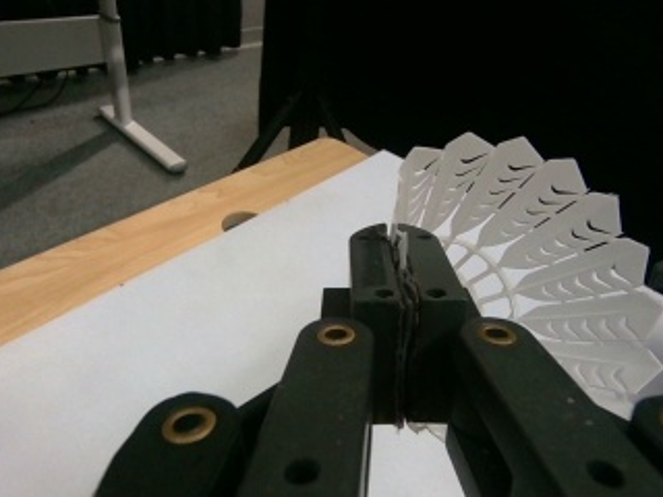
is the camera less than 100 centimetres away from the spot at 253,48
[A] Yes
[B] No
B
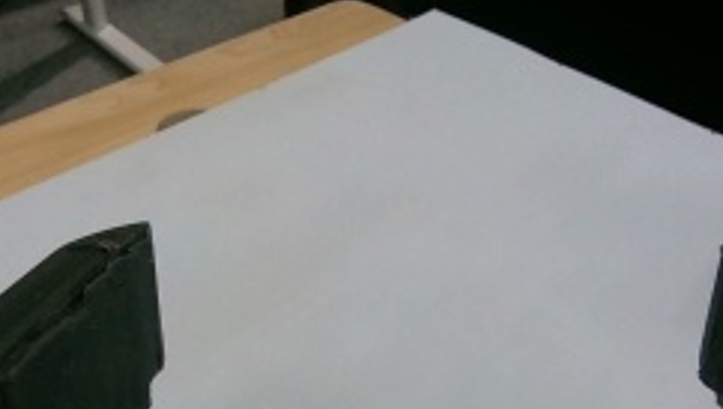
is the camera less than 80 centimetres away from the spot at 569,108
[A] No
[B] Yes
B
